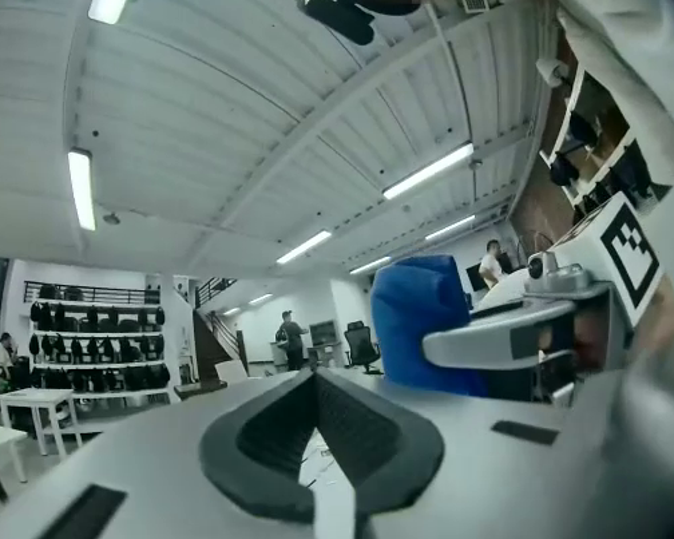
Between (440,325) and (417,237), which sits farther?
(417,237)

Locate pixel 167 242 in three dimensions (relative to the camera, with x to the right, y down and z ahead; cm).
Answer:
(-269.8, -43.1, 256.5)

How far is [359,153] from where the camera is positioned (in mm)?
2159

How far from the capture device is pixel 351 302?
5065 mm

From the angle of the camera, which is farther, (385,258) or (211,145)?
(385,258)

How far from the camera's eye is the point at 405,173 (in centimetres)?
272.6

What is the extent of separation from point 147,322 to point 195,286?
161.68 inches

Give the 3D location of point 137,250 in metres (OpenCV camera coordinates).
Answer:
(-3.304, -0.308, 2.407)

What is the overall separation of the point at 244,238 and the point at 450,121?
132.88 inches

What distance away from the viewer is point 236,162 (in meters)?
1.770

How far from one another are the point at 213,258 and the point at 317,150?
2.899 meters

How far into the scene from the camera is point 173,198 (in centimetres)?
185.8

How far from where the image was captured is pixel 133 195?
1.530m

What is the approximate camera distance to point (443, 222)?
4.422 metres

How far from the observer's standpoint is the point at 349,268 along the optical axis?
17.587 feet

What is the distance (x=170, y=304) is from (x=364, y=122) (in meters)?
3.900

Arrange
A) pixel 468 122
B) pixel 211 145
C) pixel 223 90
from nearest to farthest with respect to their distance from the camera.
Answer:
pixel 223 90 → pixel 211 145 → pixel 468 122

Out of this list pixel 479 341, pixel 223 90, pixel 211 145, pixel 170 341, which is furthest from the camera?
pixel 170 341

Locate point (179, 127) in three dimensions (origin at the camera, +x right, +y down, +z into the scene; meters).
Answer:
(-1.292, -1.219, 1.181)

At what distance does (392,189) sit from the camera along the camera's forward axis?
235.8 cm

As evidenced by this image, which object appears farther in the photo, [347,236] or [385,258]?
[385,258]

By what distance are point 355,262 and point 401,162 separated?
317.6cm

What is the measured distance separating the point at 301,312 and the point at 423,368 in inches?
205.27
